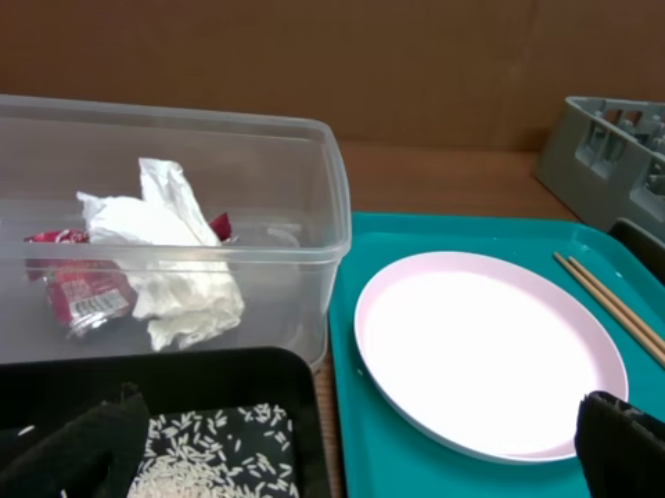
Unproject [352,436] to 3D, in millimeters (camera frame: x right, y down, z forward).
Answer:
(12, 106, 254)

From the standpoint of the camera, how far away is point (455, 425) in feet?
0.868

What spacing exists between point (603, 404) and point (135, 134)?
14.25 inches

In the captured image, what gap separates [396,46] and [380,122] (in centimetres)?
9.8

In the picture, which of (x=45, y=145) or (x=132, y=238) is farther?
(x=45, y=145)

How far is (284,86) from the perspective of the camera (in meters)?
0.569

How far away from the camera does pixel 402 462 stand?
0.815 ft

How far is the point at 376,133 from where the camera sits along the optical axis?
0.613 m

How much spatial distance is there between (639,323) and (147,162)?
0.409 m

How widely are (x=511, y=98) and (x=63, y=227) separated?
0.548m

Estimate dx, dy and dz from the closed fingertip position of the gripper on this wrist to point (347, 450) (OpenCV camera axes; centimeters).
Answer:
(0.2, 7.5, 14.8)

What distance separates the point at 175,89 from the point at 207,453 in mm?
459

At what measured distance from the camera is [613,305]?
36.6 cm

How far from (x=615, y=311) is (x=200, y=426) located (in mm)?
330

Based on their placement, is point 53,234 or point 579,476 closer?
point 579,476

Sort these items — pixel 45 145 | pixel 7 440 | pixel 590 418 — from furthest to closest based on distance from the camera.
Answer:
pixel 45 145, pixel 7 440, pixel 590 418

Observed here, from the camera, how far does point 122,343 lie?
0.273 m

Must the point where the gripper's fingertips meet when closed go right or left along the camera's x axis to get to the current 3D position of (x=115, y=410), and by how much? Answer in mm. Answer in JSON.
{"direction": "left", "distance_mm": 47}

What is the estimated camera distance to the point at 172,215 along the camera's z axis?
0.322 m

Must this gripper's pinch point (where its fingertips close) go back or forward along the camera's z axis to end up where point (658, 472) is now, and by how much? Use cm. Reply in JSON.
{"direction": "back", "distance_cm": 2.8}

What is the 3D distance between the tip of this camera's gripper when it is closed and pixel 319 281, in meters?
0.148

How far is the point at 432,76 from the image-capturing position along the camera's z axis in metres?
0.574

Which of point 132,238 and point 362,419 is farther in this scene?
point 132,238

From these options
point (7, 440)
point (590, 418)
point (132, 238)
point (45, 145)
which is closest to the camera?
point (590, 418)

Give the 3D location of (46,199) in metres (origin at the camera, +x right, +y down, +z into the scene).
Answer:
(-0.234, -0.040, 0.385)

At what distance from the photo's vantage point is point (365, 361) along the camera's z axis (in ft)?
0.905

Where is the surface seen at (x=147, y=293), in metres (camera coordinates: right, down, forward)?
(-0.101, 0.025, 0.254)
